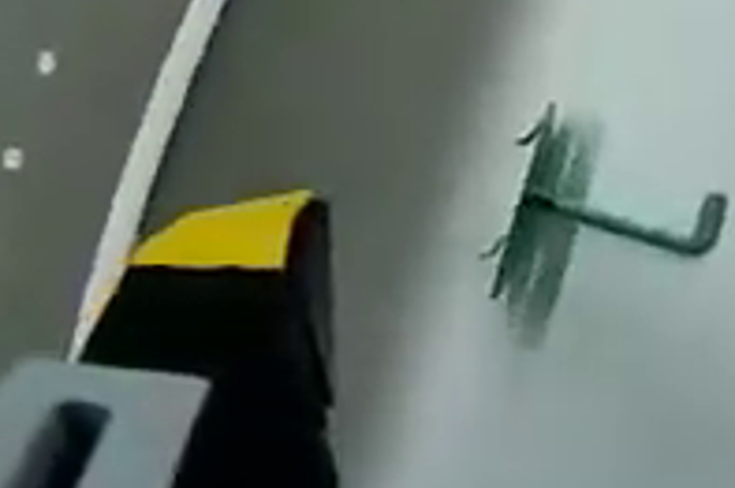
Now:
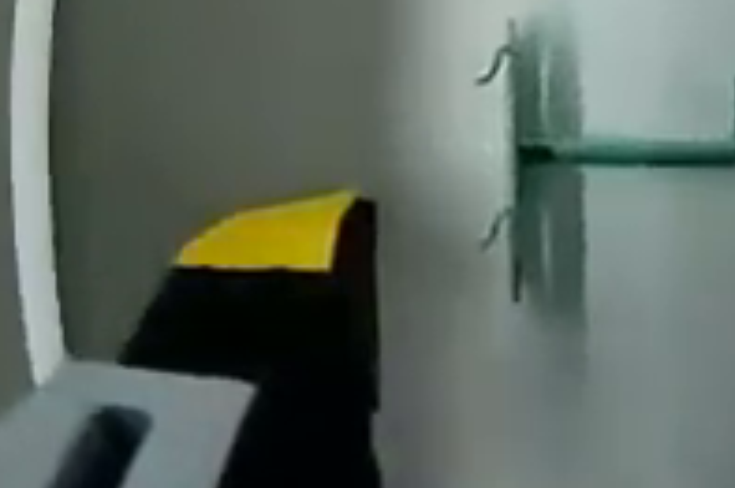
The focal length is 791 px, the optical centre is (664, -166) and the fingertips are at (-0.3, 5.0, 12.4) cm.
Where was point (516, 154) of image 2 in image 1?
[522, 197]
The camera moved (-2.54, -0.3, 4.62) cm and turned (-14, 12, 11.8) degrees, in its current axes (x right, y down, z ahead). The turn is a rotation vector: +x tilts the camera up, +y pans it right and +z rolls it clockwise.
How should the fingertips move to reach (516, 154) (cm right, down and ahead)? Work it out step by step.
In image 1: (522, 197)
Lens distortion: too large to triangulate
Estimated depth ≈ 12.2 cm
Right of the camera ≈ -2.4 cm
Down from the camera ≈ 5.3 cm
Offset = (right, down, depth) - fingertips = (-2.4, 5.3, 12.2) - (-0.3, 5.0, 12.4) = (-2.1, 0.3, -0.2) cm
Between the fingers? maybe
